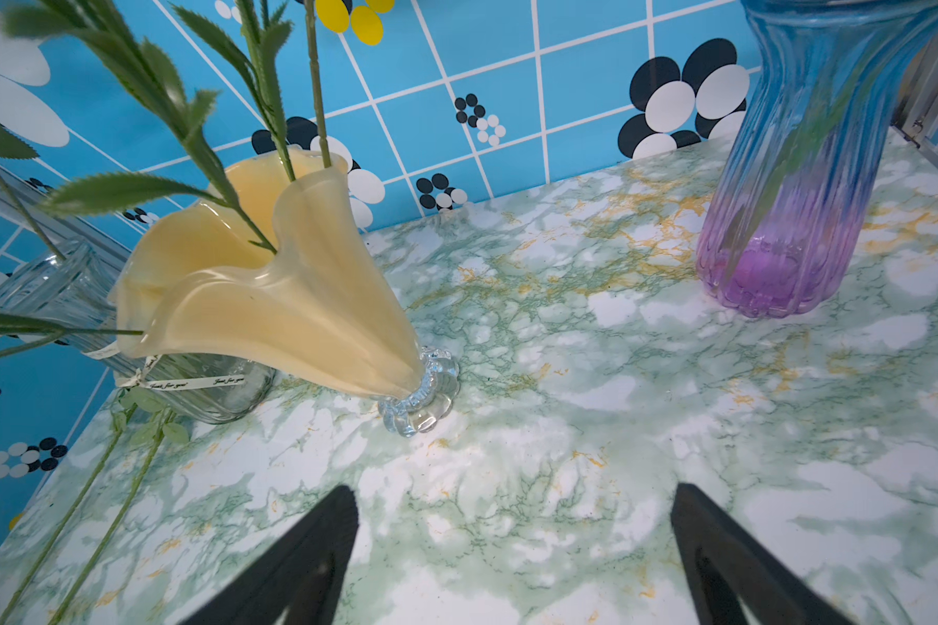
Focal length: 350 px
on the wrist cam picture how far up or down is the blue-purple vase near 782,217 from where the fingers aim Relative to where the jaws point in the wrist view, the blue-purple vase near 782,217 is 0.029 meters up.
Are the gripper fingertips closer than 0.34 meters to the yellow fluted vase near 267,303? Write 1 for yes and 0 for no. 1
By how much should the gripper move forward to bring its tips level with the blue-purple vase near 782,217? The blue-purple vase near 782,217 lies ahead of the gripper tips, along the gripper axis, by 0.188 meters.
